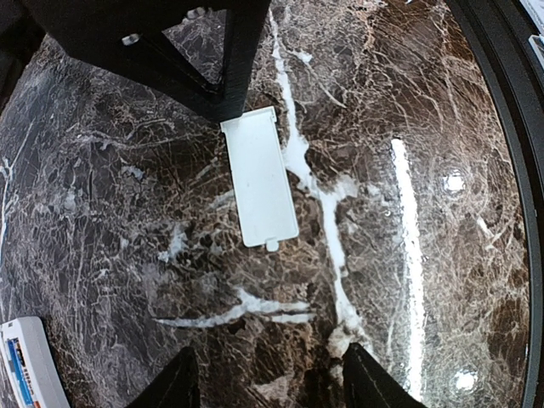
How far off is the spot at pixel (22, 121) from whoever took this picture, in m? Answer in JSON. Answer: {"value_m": 0.178}
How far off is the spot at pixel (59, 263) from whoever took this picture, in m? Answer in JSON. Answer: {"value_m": 0.141}
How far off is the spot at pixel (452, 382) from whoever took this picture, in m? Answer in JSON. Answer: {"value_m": 0.094}
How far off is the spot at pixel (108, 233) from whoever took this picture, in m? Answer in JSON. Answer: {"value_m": 0.138}
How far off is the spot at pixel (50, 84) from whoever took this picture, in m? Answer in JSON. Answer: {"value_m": 0.180}
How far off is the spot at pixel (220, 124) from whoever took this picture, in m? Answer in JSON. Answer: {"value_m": 0.139}
